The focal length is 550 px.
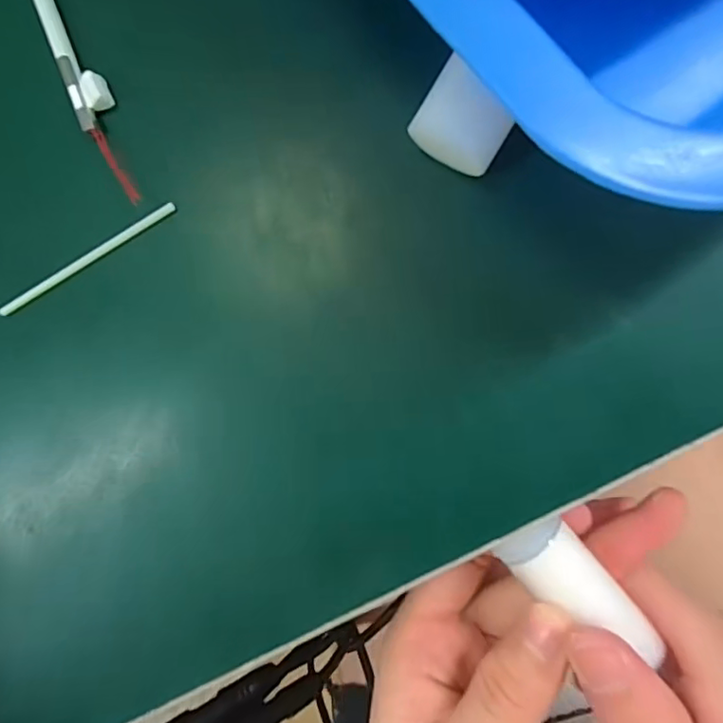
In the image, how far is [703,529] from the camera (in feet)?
0.892

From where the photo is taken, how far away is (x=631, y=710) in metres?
0.137

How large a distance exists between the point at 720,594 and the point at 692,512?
3.7cm

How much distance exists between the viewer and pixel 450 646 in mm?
172

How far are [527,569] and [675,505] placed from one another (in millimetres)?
44

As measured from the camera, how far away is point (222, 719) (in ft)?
0.678

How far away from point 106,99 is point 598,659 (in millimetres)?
195

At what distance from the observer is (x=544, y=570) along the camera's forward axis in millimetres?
151

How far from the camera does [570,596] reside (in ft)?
0.489

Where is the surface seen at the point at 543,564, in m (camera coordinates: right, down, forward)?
(0.049, 0.054, 0.151)

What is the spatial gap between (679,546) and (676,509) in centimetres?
13.9

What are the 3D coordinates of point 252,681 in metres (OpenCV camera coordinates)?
(-0.042, 0.124, 0.221)

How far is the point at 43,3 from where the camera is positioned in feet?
0.498

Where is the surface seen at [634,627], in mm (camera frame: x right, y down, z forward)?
(72, 70, 150)

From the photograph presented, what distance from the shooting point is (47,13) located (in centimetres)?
15.2

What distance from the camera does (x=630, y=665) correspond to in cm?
13.7

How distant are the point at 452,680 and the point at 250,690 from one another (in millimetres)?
90
